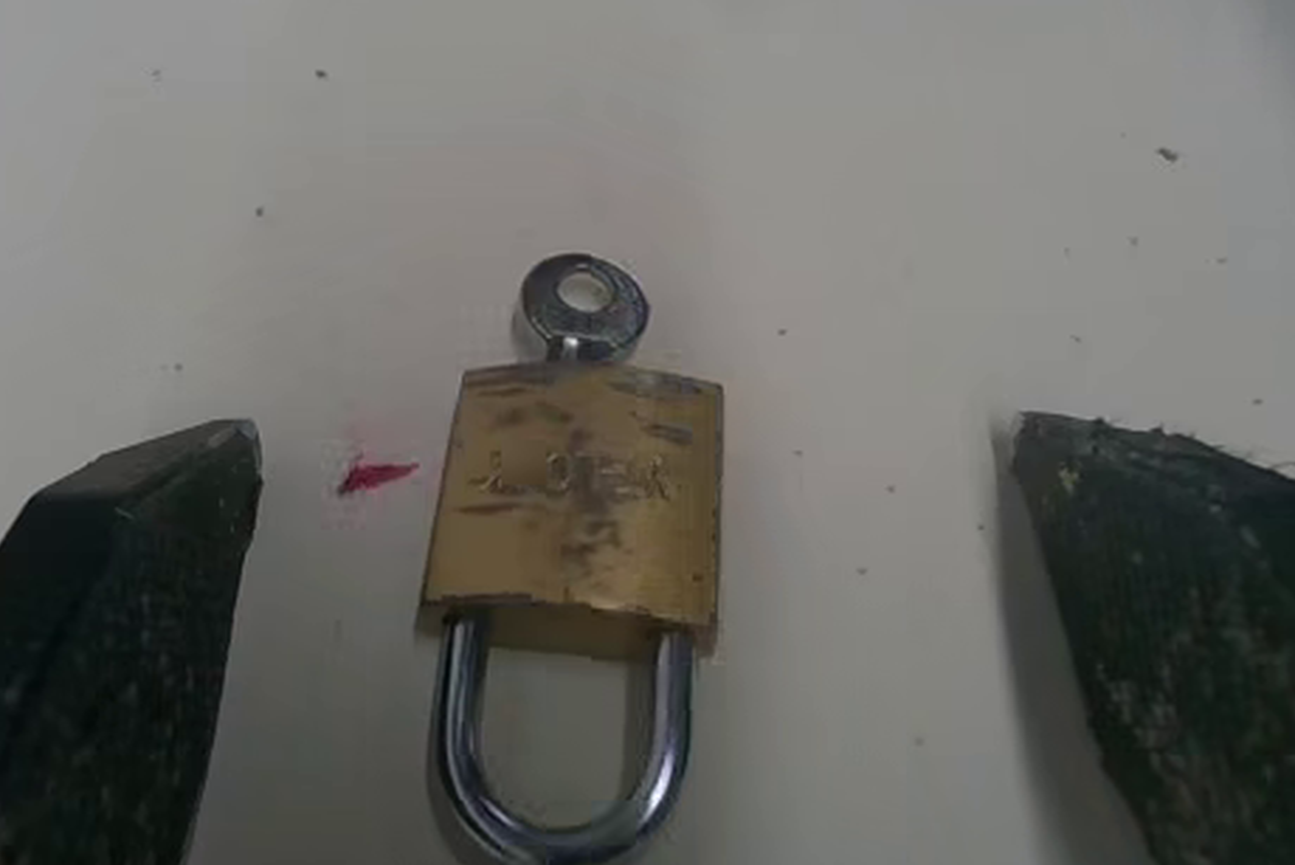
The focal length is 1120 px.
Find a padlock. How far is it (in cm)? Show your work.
Position in the image: (581, 488)
Endpoints: (429, 560), (717, 567)
Size in pixels = sqrt((717 - 429)^2 + (567 - 560)^2) = 288 px
Actual size: about 2.4 cm
Distance = focal length * actual size / size in pixels = 1120 * 2.4 / 288 = 9.3 cm
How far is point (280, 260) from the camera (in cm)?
12.1
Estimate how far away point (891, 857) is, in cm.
8.9
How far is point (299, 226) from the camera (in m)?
0.123
